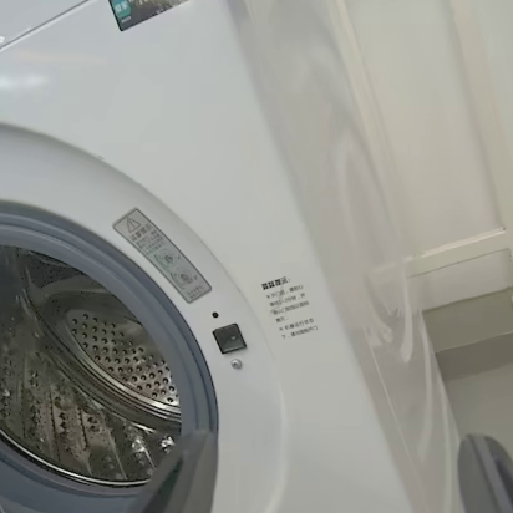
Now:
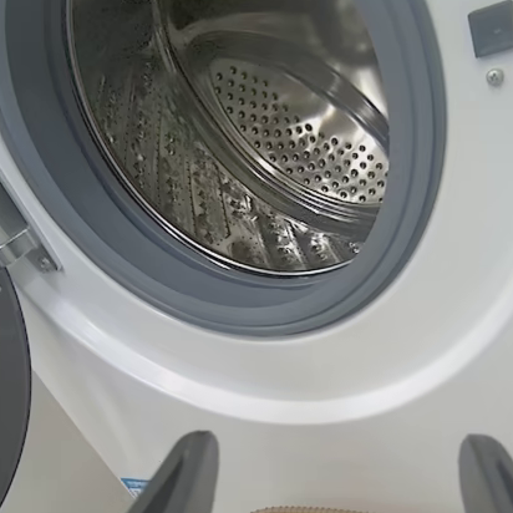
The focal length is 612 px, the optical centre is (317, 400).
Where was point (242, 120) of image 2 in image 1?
[96, 352]
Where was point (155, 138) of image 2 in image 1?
[19, 375]
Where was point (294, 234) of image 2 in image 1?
[145, 440]
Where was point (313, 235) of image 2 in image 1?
[163, 439]
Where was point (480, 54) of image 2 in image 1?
[224, 352]
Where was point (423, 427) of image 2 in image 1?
out of view
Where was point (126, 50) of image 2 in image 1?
out of view
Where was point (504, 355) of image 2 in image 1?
out of view
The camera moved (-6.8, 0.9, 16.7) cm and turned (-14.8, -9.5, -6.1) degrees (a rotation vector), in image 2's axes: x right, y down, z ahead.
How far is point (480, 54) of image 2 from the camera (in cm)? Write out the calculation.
Same point in image 1: (224, 352)
Lens distortion: small
Without the rotation = (224, 352) rotated by (14.8, 9.5, 6.1) degrees = (339, 182)
Shift in x = 339 − 480 = -141 px
Pixels from centre = 339 − 317 = 22 px
Depth = (focal length × move right − pixels from centre × move ahead) / shift = (612 × (-6.8) − 22 × 16.7) / (-141) = (-4161.6 − 367.4) / (-141) = -4529 / (-141) = 32.1 cm
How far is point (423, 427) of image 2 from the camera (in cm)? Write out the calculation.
Same point in image 1: out of view, so can't triangulate
Depth ≈ 48.1 cm
